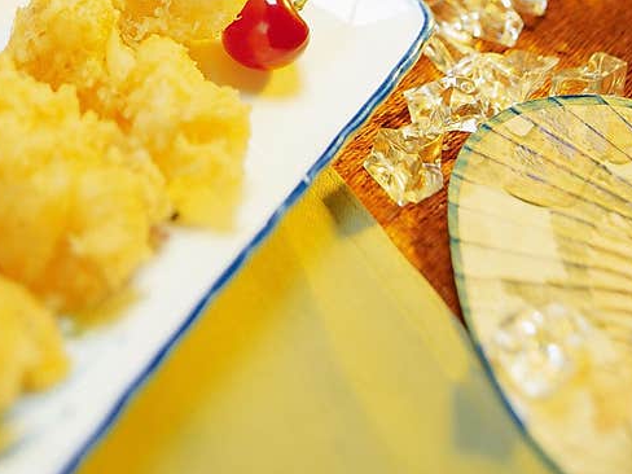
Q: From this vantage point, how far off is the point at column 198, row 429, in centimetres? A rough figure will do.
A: 33 cm.
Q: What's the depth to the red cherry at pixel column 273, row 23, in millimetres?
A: 359 mm.
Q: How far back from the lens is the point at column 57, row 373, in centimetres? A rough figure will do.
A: 31 cm.
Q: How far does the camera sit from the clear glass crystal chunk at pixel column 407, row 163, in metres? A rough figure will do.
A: 0.37 m.
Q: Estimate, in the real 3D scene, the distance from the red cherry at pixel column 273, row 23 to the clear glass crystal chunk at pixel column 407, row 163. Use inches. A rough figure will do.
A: 2 in.
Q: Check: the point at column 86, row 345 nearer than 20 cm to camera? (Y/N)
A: N.
